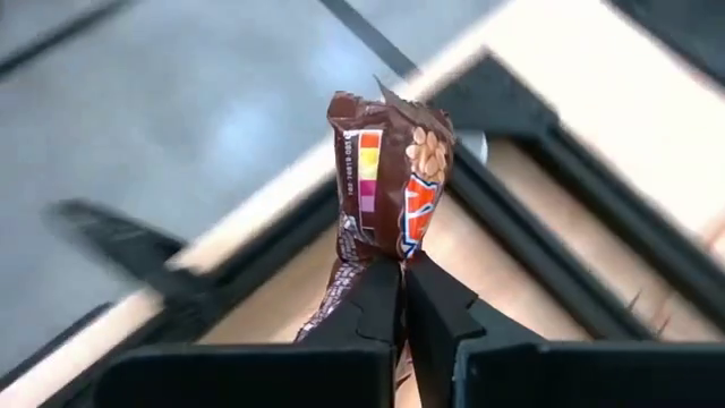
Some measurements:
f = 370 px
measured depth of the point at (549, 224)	0.208 meters
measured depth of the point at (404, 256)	0.100 meters
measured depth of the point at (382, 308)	0.070 meters
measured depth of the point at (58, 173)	0.927 meters
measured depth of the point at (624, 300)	0.198 meters
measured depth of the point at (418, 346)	0.082 meters
